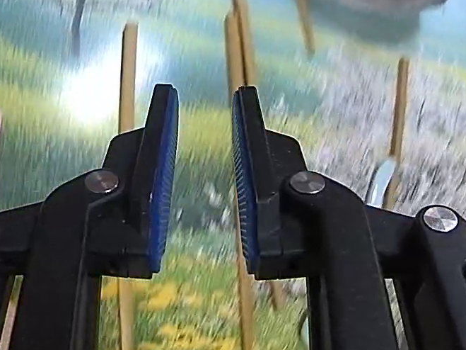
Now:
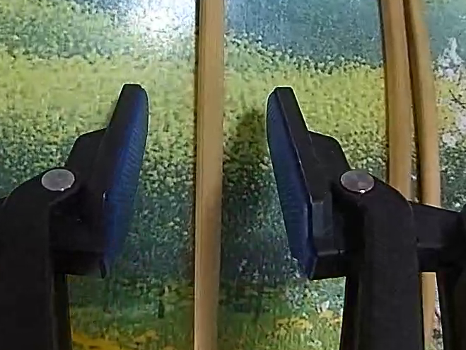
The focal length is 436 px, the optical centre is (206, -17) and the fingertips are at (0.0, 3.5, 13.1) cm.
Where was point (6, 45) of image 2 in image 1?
[17, 87]
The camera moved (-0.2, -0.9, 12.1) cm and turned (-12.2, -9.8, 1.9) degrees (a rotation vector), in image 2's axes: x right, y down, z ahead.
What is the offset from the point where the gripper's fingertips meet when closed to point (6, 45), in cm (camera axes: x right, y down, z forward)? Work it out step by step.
Same point in image 1: (17, 87)
Lens distortion: too large to triangulate
Depth ≈ 12.3 cm
Right of the camera ≈ -6.1 cm
Down from the camera ≈ 1.9 cm
From the fingertips = (right, down, depth) − fingertips = (-6.1, 1.9, 12.3) − (0.0, 3.5, 13.1) = (-6.1, -1.6, -0.8) cm
Is that point where the fingertips would close? no
